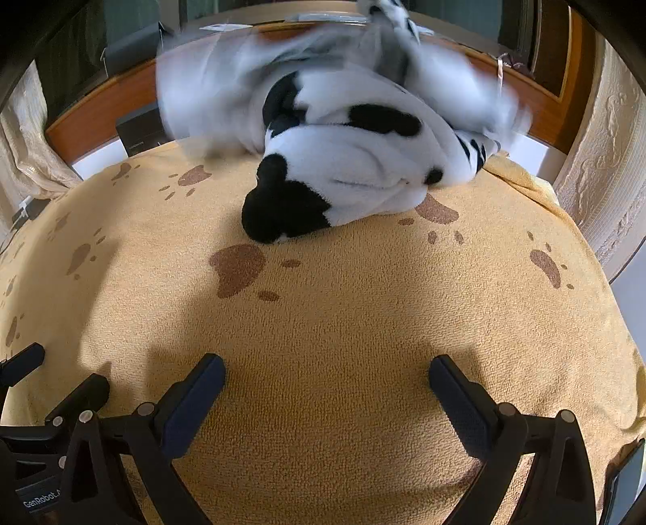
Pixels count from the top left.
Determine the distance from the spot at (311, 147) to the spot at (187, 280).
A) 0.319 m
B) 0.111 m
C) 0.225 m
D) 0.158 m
B

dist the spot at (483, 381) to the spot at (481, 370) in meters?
0.006 m

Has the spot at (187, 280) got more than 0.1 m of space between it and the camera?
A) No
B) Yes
B

